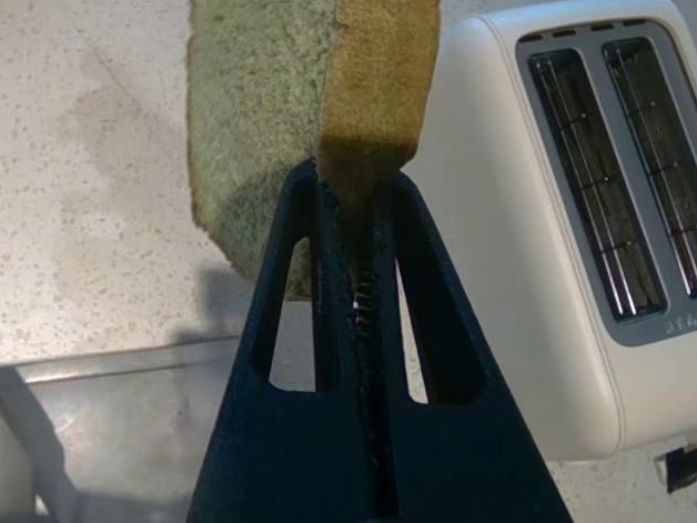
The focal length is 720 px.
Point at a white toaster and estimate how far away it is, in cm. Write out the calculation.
Position in the image: (577, 173)
Endpoints: (513, 9), (673, 434)
Size in the image = √((673 - 513)² + (434 - 9)²) = 454 px
Real size ≈ 20.1 cm
Depth = focal length × real size / size in the image = 720 × 20.1 / 454 = 31.9 cm
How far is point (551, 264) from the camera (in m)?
0.312
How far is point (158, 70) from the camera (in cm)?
46.4
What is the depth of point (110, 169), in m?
0.442
